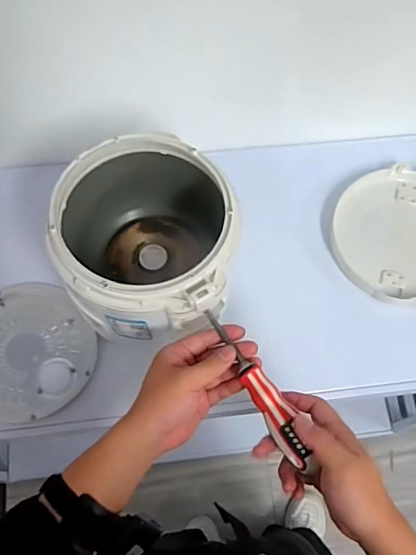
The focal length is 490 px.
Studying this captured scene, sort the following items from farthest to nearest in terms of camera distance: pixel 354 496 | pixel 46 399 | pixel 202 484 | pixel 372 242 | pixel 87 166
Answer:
1. pixel 202 484
2. pixel 372 242
3. pixel 46 399
4. pixel 87 166
5. pixel 354 496

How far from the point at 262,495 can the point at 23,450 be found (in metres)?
0.737

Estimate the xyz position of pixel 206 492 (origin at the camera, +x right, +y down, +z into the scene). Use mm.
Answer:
(-5, 679, 1478)

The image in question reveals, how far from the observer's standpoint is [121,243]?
0.627m

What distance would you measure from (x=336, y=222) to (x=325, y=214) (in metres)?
0.022

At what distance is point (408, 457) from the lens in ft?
4.880

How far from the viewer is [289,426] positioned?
424 millimetres

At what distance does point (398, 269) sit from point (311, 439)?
37.2 cm

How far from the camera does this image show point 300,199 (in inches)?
30.84

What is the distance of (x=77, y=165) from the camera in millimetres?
535

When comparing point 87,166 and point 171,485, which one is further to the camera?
point 171,485

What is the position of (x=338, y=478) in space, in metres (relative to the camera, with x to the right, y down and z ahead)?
(0.108, 0.166, 0.383)

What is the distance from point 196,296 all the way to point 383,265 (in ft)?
1.130

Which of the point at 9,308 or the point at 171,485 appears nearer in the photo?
the point at 9,308

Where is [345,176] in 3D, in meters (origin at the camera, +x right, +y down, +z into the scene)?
(0.222, -0.161, 0.804)

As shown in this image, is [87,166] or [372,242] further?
[372,242]

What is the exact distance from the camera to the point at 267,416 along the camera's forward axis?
442 mm

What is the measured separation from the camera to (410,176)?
29.91 inches

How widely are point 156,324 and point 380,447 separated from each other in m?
1.258

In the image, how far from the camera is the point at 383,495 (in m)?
0.390

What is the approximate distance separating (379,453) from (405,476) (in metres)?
0.112

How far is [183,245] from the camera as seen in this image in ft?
2.038

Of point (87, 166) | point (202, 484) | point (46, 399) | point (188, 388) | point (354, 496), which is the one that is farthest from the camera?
point (202, 484)
